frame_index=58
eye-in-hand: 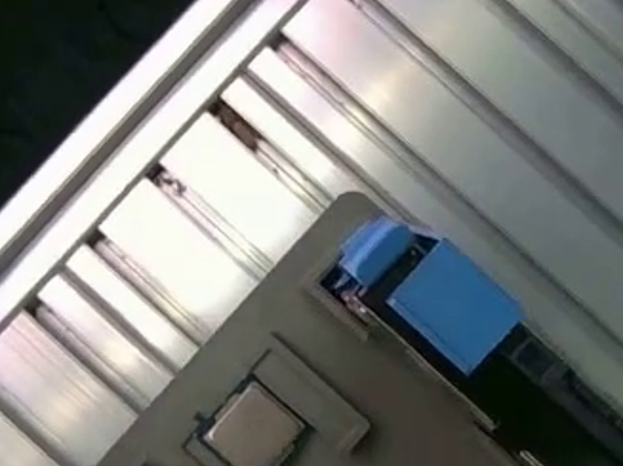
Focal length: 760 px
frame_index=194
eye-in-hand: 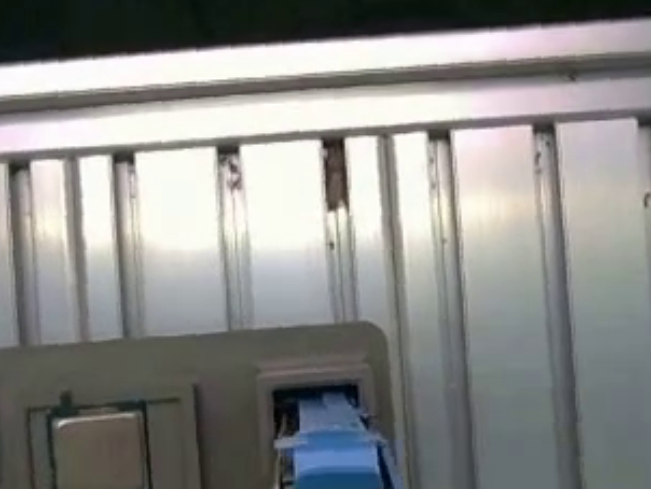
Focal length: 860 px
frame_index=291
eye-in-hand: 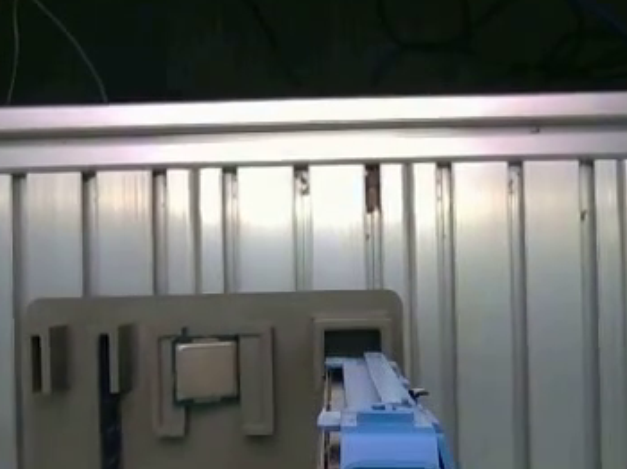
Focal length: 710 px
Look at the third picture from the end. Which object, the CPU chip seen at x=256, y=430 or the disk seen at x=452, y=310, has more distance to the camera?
I think the CPU chip.
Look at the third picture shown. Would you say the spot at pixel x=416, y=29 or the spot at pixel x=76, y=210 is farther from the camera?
The spot at pixel x=416, y=29 is more distant.
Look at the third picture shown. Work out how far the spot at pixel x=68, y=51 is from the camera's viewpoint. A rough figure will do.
That's 1.28 metres.
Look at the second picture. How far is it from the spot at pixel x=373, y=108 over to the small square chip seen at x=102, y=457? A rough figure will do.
The distance is about 0.16 metres.
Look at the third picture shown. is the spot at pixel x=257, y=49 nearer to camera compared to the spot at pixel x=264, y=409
No
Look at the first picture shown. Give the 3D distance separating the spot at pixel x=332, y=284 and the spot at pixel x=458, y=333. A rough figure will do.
Around 0.12 metres, point to point.
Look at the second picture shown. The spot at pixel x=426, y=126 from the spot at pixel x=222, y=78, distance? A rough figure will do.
Estimated: 0.08 metres.
